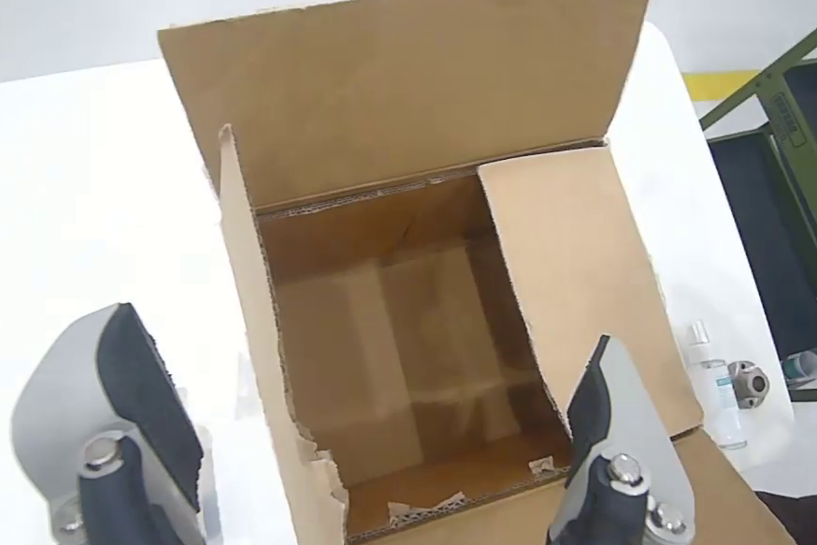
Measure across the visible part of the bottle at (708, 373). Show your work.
Real span: about 14.2 cm
Endpoints: (695, 321), (729, 449)
Span in pixels = sqrt((729 - 695)^2 + (449 - 321)^2) = 132 px
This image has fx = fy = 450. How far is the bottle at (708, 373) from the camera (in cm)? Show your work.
Distance = focal length * real span / span in pixels = 450 * 14.2 / 132 = 48.4 cm
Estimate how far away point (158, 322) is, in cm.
45.3
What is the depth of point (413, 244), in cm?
47.1
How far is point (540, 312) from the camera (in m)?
0.321
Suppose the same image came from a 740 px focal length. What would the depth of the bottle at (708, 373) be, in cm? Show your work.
Distance = focal length * real span / span in pixels = 740 * 14.2 / 132 = 79.6 cm
